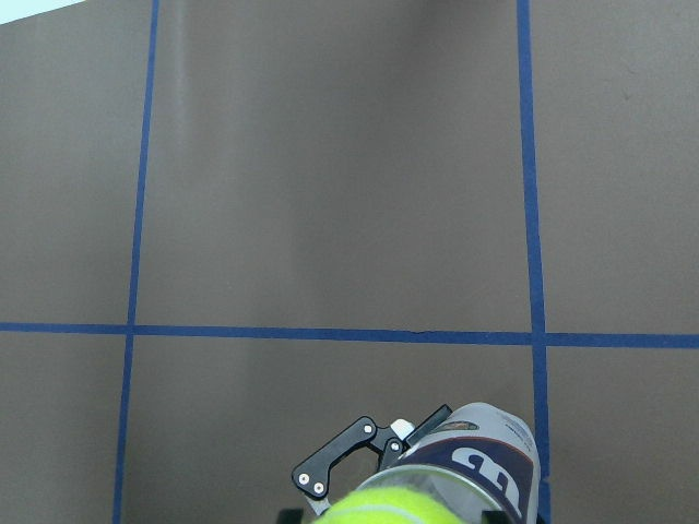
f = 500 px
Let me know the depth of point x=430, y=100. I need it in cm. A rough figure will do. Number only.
45
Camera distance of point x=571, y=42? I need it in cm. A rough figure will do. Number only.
41
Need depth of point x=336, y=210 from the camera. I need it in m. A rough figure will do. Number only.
0.46
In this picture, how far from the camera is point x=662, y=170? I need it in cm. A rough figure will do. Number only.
38
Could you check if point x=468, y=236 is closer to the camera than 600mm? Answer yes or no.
Yes
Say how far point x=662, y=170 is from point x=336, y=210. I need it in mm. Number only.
262
